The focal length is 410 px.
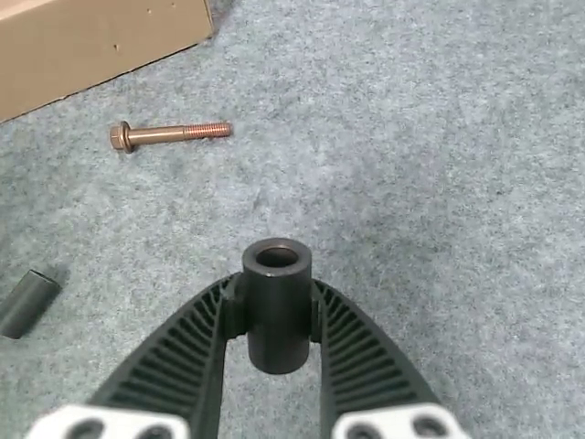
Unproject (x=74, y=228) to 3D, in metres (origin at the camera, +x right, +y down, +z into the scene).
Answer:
(-0.139, 0.005, 0.254)

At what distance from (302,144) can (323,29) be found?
0.106 metres

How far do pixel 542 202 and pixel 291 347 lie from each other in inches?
7.89

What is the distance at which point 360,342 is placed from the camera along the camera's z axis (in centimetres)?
10.2

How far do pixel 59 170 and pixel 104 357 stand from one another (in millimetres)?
128

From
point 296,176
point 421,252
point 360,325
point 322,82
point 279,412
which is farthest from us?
point 322,82

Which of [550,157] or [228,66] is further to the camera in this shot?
[228,66]

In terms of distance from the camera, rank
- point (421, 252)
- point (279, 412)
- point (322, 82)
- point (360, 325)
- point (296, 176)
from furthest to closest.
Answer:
1. point (322, 82)
2. point (296, 176)
3. point (421, 252)
4. point (279, 412)
5. point (360, 325)

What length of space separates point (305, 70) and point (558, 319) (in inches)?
8.82

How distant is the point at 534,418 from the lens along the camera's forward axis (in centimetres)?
20.3

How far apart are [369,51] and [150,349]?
27.6 centimetres

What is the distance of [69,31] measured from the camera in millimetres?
260

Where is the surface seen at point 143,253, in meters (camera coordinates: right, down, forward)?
(-0.094, 0.020, 0.245)

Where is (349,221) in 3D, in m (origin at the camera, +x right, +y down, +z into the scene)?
(0.029, 0.001, 0.250)

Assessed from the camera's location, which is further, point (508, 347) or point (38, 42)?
point (38, 42)

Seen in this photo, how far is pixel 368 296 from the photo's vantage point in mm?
231

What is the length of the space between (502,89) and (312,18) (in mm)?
150

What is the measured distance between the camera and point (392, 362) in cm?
9.4

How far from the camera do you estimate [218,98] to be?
11.50 inches

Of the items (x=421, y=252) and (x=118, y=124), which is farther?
(x=118, y=124)

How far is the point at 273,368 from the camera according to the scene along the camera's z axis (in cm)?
13.0

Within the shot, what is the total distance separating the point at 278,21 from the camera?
1.052ft

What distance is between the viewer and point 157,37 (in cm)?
29.3
